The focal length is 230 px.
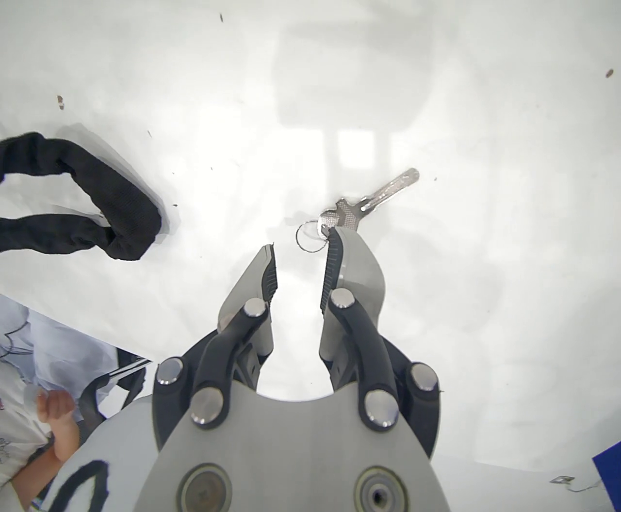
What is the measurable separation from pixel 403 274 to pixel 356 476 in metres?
0.120

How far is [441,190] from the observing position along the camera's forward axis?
121mm

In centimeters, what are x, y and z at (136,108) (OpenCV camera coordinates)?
(-10.3, -8.6, 13.9)

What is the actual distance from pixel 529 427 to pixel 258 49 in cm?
36.7

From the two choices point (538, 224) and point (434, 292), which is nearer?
point (538, 224)

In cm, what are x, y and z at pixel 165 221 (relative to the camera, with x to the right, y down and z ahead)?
(-10.6, -1.9, 17.8)

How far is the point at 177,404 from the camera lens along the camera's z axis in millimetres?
61

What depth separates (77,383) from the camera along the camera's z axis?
0.562 m

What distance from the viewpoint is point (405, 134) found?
0.370 ft

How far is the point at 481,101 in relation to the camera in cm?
9.8

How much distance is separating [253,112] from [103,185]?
4.50 inches

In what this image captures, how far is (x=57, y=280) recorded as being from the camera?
0.851 ft

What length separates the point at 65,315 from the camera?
0.299 meters

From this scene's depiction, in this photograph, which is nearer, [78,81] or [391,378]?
[391,378]

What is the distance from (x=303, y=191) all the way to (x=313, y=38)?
7.4 cm

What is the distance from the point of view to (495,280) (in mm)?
136

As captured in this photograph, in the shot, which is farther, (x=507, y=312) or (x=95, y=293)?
(x=95, y=293)
